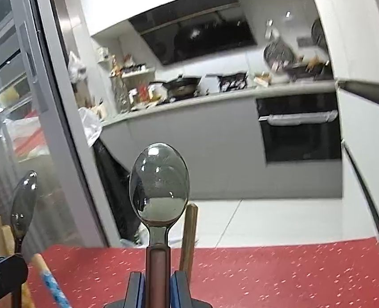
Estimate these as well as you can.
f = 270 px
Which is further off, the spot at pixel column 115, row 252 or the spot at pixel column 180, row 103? spot at pixel column 180, row 103
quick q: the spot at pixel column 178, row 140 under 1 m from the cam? No
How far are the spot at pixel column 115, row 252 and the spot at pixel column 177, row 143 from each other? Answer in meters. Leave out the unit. 1.57
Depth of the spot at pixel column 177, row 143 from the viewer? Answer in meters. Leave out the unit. 2.08
